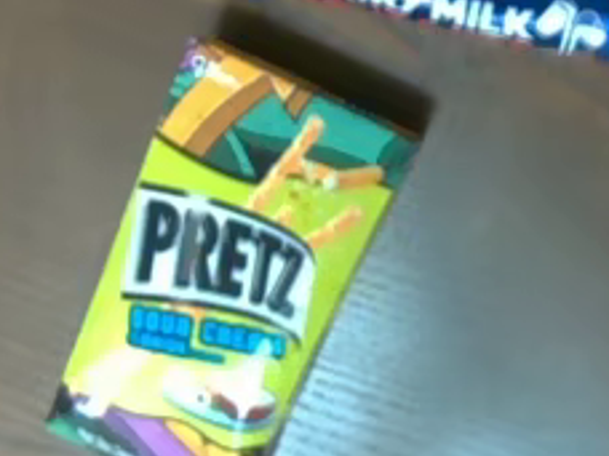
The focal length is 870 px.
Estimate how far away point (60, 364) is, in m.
0.329
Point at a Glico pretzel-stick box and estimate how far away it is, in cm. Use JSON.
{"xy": [273, 166], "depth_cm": 27.6}
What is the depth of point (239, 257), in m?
0.280
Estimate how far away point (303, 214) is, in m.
0.277
